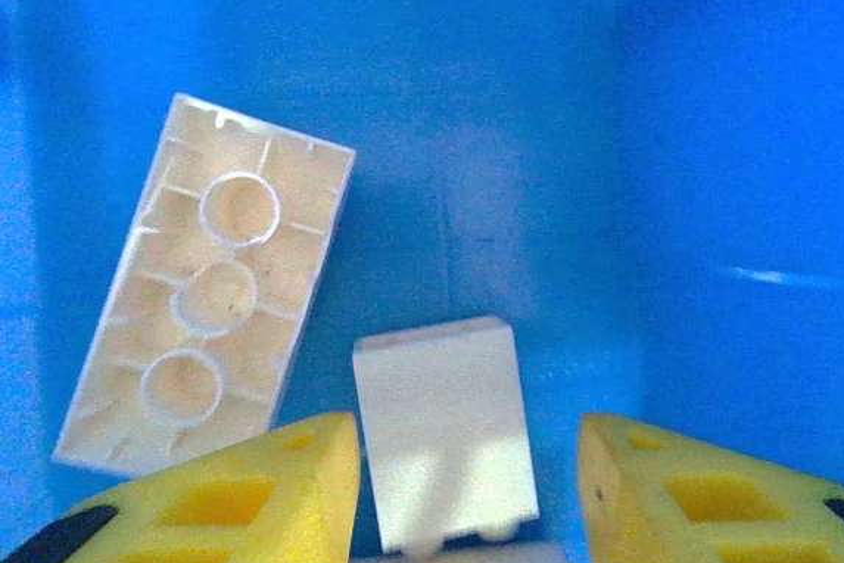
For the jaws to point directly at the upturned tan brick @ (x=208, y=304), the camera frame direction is up.
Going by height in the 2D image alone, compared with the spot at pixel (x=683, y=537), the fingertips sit higher.
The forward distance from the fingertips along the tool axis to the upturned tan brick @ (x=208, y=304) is 17 millimeters.
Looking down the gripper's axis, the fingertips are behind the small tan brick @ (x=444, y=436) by 14 millimeters.
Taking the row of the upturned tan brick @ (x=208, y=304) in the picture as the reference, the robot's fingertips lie below it.
